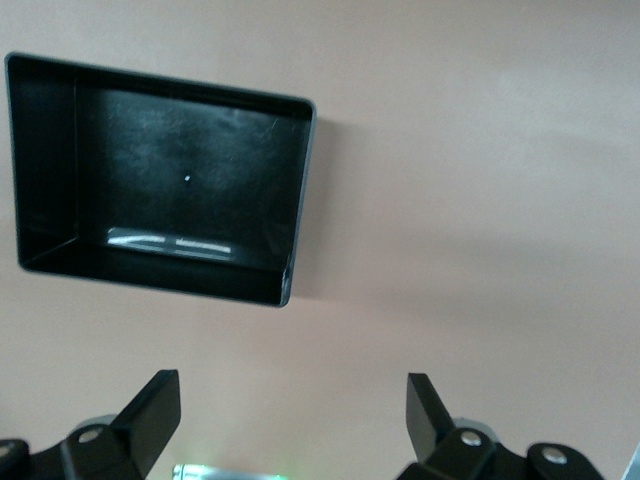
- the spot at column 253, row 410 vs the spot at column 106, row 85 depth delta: 13.3 centimetres.
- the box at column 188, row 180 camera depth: 51.7 centimetres.
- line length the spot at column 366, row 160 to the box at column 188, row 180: 23.9 centimetres.
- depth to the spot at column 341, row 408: 61.0 centimetres.
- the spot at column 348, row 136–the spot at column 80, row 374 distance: 53.8 centimetres.
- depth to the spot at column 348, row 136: 50.7 centimetres.
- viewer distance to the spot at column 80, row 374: 59.0 centimetres.
